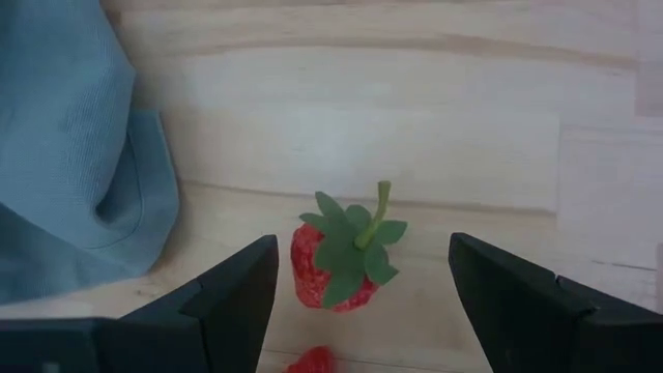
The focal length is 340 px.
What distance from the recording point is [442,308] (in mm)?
123

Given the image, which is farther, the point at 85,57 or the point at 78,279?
the point at 78,279

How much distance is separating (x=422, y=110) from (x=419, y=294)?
7.0cm

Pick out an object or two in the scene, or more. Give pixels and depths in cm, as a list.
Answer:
- toy strawberry (342,260): 10.1 cm

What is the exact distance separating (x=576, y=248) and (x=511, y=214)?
24 mm

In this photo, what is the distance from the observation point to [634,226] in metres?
0.115

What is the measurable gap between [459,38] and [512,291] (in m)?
0.099

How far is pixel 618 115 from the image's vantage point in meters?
0.119

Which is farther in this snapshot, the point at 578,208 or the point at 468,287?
the point at 578,208

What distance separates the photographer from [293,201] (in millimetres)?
135

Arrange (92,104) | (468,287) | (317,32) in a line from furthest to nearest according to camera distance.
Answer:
(317,32)
(92,104)
(468,287)

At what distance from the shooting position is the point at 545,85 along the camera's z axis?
123 mm

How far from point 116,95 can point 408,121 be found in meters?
0.108

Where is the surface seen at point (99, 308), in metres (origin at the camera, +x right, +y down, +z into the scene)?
(-0.101, 0.052, 0.145)

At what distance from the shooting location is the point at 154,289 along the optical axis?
5.57 inches

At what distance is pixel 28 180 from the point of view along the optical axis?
0.106 m

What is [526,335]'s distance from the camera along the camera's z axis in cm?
7.0

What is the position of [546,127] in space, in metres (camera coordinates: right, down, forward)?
(0.078, -0.022, 0.122)
